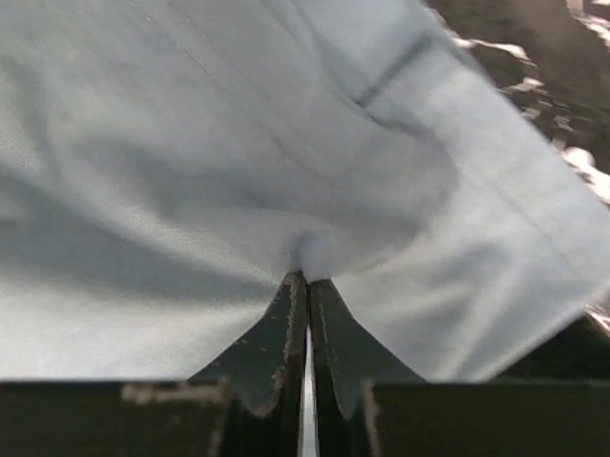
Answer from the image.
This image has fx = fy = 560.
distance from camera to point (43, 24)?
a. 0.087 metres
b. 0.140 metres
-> b
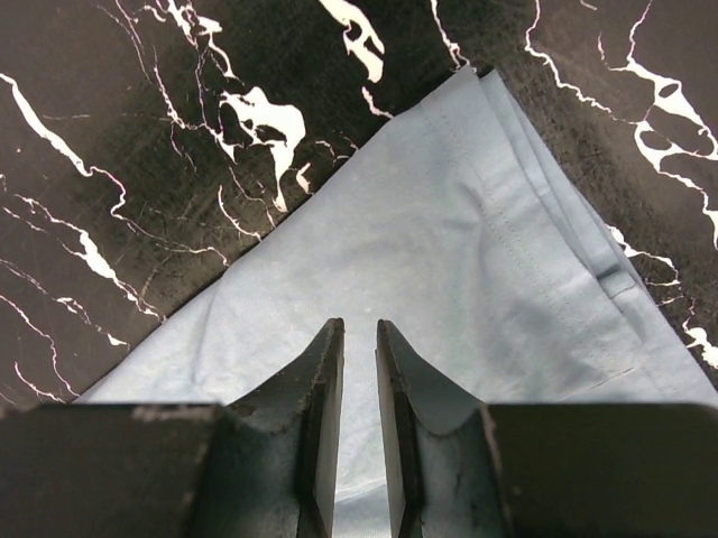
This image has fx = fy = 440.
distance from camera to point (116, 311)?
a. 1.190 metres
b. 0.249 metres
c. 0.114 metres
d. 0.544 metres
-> b
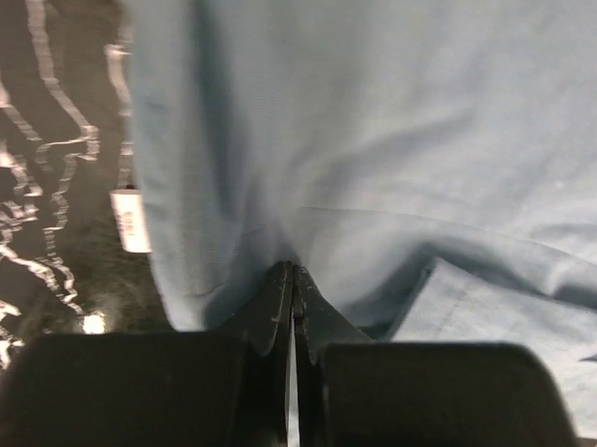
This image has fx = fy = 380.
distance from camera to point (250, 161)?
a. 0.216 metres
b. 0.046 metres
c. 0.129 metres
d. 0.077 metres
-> c
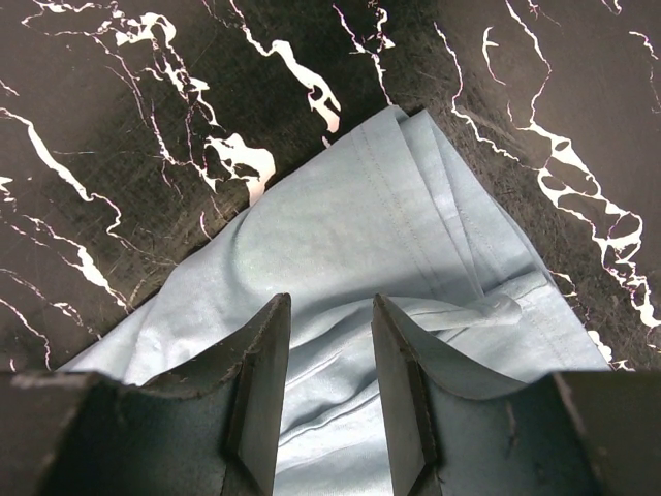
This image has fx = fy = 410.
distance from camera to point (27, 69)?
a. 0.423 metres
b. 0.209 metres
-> b
